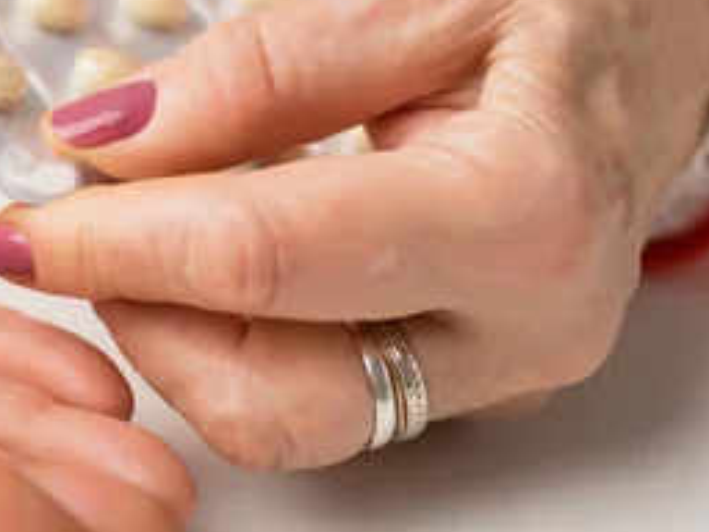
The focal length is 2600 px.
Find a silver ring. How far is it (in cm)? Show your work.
Pixel: (378, 386)
Edges: (366, 325), (389, 441)
Apparent size = √((389 − 366)² + (441 − 325)²) = 118 px
Physical size ≈ 2.0 cm
Distance = focal length × physical size ÷ apparent size = 2600 × 2.0 ÷ 118 = 44.1 cm
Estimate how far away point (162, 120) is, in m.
0.435
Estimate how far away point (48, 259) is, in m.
0.431
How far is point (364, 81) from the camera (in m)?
0.439
